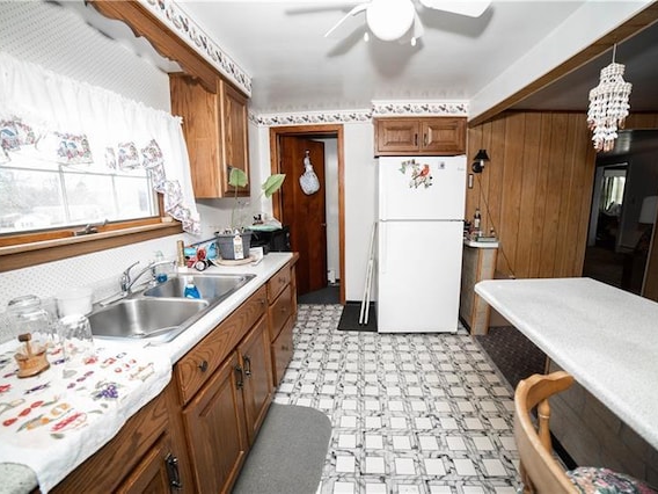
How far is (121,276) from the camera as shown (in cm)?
142

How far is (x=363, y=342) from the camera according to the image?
2.64 meters

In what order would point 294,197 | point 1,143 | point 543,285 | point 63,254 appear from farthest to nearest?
point 294,197
point 543,285
point 63,254
point 1,143

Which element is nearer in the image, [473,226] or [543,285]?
[543,285]

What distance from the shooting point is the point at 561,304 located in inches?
46.3

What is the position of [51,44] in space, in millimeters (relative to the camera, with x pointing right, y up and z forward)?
(-1088, 798, 1170)

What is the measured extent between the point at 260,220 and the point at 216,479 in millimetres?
2271

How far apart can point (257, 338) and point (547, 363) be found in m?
1.64

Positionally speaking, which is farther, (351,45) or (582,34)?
(351,45)

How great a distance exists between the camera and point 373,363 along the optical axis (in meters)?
2.30

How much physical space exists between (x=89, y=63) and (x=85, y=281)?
0.98m

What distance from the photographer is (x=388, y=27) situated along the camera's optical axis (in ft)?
3.73

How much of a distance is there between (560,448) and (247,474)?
5.42 feet

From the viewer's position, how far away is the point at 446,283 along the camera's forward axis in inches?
102

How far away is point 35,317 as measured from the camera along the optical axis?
0.94 meters

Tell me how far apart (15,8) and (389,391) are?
8.46 ft

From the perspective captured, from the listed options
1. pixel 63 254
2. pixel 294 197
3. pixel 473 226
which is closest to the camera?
pixel 63 254

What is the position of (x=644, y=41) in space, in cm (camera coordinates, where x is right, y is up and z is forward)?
(178, 116, 146)

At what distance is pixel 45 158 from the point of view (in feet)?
3.67

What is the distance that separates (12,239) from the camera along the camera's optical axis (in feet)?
3.41

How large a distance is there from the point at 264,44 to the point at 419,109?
1596mm

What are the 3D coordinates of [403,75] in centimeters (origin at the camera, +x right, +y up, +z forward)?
(58, 132, 211)

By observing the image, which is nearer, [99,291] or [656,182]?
[99,291]
